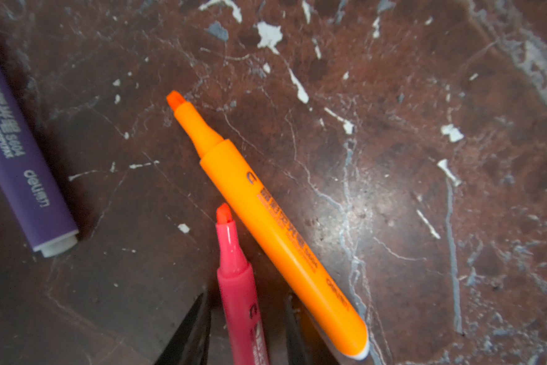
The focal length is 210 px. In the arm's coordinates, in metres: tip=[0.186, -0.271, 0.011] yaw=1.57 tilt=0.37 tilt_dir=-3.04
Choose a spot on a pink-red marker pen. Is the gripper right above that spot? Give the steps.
Pink-red marker pen: at (234, 272)
Where the gripper would land: (246, 304)
Gap right in the image ≈ -0.005 m
Gap up in the image ≈ 0.019 m
Image right, in the arm's axes = (cos(yaw), sin(yaw)) = (cos(1.57), sin(1.57)) = (0.001, 1.000)
Image up, in the arm's axes = (-sin(yaw), cos(yaw)) = (-1.000, 0.001)
Move = gap right × image right + gap up × image up = -0.005 × (0.001, 1.000) + 0.019 × (-1.000, 0.001) = (-0.019, -0.005) m
Goal = tip + move = (0.186, -0.271) + (-0.019, -0.005) = (0.167, -0.276) m
Distance to move = √((-0.019)² + (-0.005)²) = 0.01965 m
Lined up (within 0.02 m)? 0.01965 < 0.02, so yes
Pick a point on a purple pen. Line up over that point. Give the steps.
Purple pen: at (35, 185)
Where the gripper would land: (246, 304)
Gap right in the image ≈ -0.087 m
Gap up in the image ≈ 0.052 m
Image right, in the arm's axes = (cos(yaw), sin(yaw)) = (cos(1.57), sin(1.57)) = (0.001, 1.000)
Image up, in the arm's axes = (-sin(yaw), cos(yaw)) = (-1.000, 0.001)
Move = gap right × image right + gap up × image up = -0.087 × (0.001, 1.000) + 0.052 × (-1.000, 0.001) = (-0.052, -0.087) m
Goal = tip + move = (0.186, -0.271) + (-0.052, -0.087) = (0.134, -0.358) m
Distance to move = √((-0.052)² + (-0.087)²) = 0.101 m
Lined up already (within 0.02 m)? 0.101 ≥ 0.02, so no
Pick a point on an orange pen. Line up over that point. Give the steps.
Orange pen: at (236, 181)
Where the gripper would land: (246, 304)
Gap right in the image ≈ -0.004 m
Gap up in the image ≈ 0.054 m
Image right, in the arm's axes = (cos(yaw), sin(yaw)) = (cos(1.57), sin(1.57)) = (0.001, 1.000)
Image up, in the arm's axes = (-sin(yaw), cos(yaw)) = (-1.000, 0.001)
Move = gap right × image right + gap up × image up = -0.004 × (0.001, 1.000) + 0.054 × (-1.000, 0.001) = (-0.054, -0.004) m
Goal = tip + move = (0.186, -0.271) + (-0.054, -0.004) = (0.132, -0.275) m
Distance to move = √((-0.054)² + (-0.004)²) = 0.054 m
Lined up already (within 0.02 m)? 0.054 ≥ 0.02, so no
